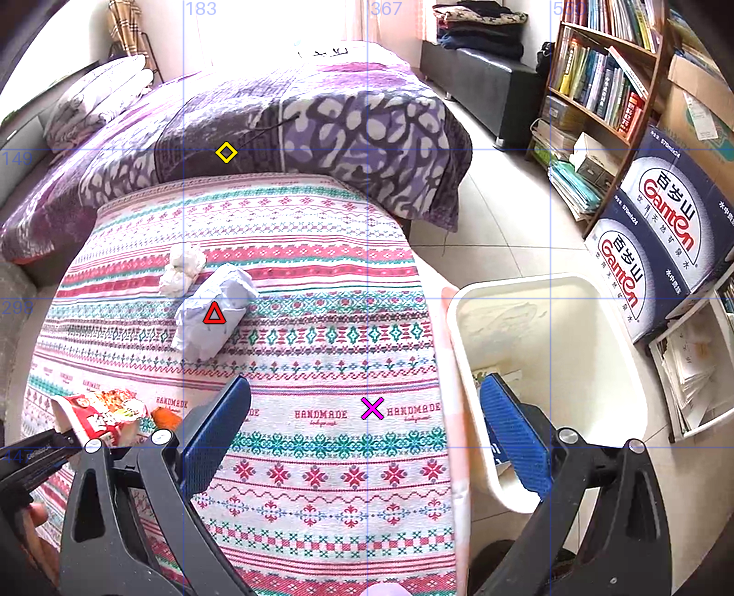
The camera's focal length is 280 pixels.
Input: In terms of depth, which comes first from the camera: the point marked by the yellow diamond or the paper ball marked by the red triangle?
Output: Depth-wise, of the point marked by the yellow diamond and the paper ball marked by the red triangle, the nearer is the paper ball marked by the red triangle.
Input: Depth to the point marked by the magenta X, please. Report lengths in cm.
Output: The point marked by the magenta X has a depth from the camera of 20.2 centimeters.
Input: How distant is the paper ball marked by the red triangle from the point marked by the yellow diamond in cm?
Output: distance from the point marked by the yellow diamond to the paper ball marked by the red triangle is roughly 33.1 centimeters
